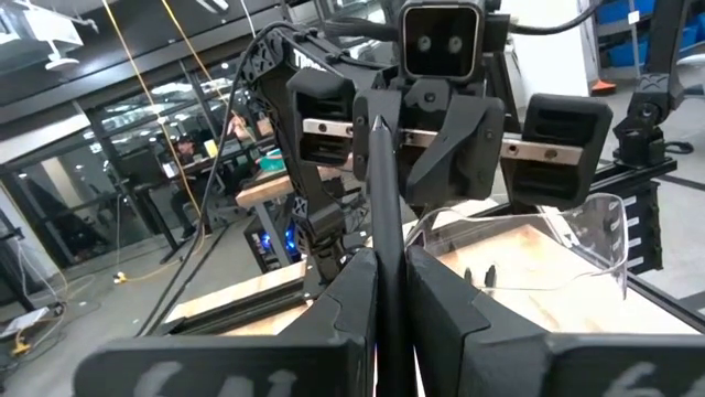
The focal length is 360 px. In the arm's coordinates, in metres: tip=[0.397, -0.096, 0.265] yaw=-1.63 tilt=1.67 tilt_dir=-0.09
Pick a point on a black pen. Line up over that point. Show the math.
Black pen: pixel (379, 189)
Where the gripper would land: (389, 264)
Offset right in the image ≈ 0.004 m
Offset up in the image ≈ 0.015 m
Image right, in the arm's axes = (cos(yaw), sin(yaw)) = (cos(-1.63), sin(-1.63)) = (-0.059, -0.998)
Image up, in the arm's axes = (-sin(yaw), cos(yaw)) = (0.998, -0.059)
Move = offset right × image right + offset up × image up = 0.004 × (-0.059, -0.998) + 0.015 × (0.998, -0.059) = (0.015, -0.005) m
Goal = tip + move = (0.397, -0.096) + (0.015, -0.005) = (0.412, -0.101) m
Distance to move = √(0.015² + (-0.005)²) = 0.016 m
Already lined up (within 0.02 m)? 0.016 < 0.02, so yes
